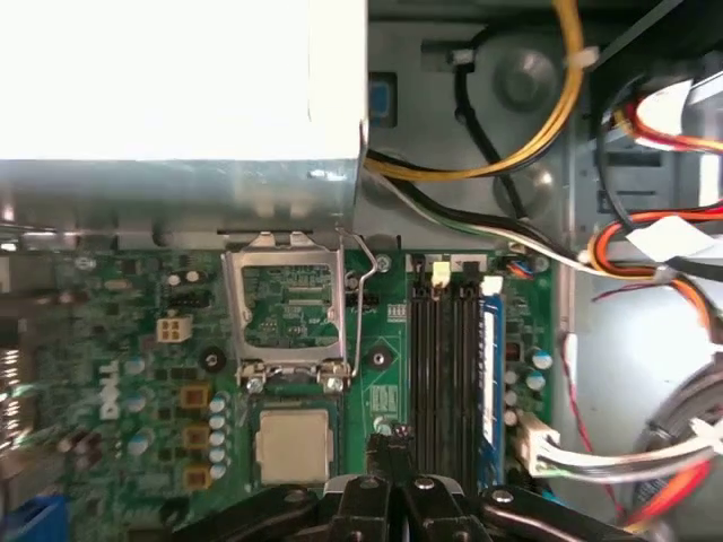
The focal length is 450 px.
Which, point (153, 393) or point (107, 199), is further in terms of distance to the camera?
point (153, 393)

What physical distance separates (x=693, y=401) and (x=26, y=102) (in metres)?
0.20

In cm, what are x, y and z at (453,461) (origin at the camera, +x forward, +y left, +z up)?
(20.4, -4.3, -8.4)

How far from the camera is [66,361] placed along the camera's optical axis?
7.88 inches

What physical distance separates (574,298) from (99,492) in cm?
23.8

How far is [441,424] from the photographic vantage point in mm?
202

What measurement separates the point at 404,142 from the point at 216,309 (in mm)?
117

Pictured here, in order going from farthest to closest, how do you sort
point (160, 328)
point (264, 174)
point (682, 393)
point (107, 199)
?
point (160, 328) → point (682, 393) → point (107, 199) → point (264, 174)

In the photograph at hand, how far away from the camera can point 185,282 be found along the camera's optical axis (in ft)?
0.66

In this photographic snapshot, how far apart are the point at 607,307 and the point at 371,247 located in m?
0.12

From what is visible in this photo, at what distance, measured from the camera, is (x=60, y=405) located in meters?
0.20

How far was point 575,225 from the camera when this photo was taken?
8.32 inches

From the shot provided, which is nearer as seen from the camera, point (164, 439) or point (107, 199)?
point (107, 199)

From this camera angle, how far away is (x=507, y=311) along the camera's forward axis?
206 millimetres

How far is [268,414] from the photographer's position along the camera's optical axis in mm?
198

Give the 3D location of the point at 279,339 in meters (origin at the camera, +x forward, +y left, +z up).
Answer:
(0.204, 0.036, -0.028)

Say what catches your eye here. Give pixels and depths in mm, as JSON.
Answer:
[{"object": "cpu", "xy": [295, 444], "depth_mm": 198}, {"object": "pale power supply box", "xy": [182, 79], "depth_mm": 59}, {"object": "green motherboard", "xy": [137, 374], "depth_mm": 200}]

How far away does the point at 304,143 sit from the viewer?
6.0 cm
